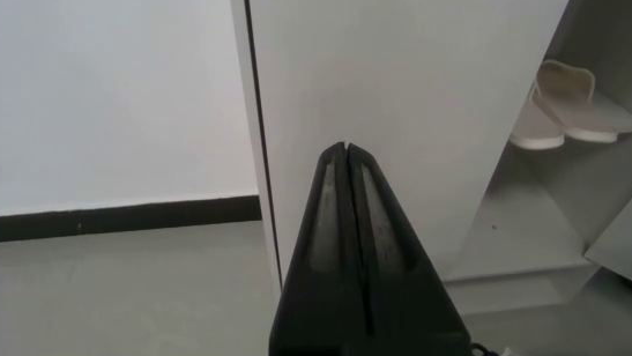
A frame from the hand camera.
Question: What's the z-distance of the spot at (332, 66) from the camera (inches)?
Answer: About 11.5 inches

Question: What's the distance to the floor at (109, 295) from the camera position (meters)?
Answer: About 0.700 meters

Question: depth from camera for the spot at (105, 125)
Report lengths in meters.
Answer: About 0.634 meters

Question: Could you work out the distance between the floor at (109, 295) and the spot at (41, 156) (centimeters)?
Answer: About 27.7 centimeters

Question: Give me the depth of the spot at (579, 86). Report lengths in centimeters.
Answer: About 52.3 centimeters

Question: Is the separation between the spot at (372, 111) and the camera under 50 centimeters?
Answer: Yes

